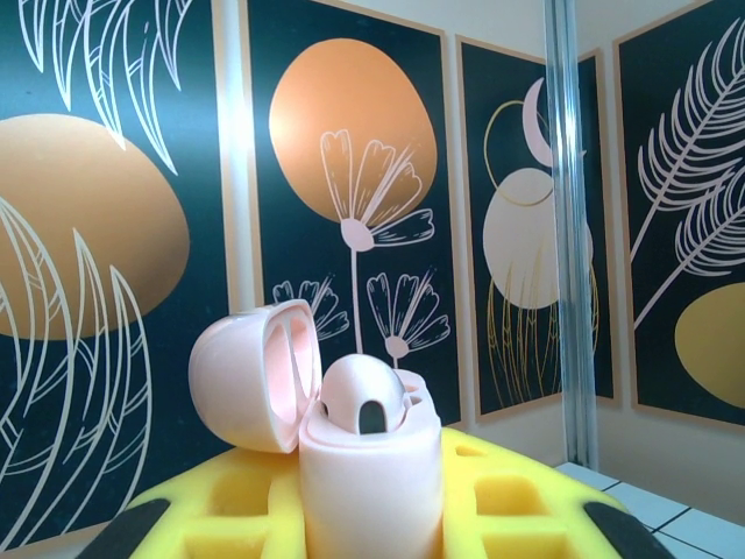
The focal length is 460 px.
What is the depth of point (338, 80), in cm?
62.7
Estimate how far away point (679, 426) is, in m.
0.722
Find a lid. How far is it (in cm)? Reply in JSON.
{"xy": [254, 363], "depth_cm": 6.4}
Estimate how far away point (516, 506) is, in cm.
7.1
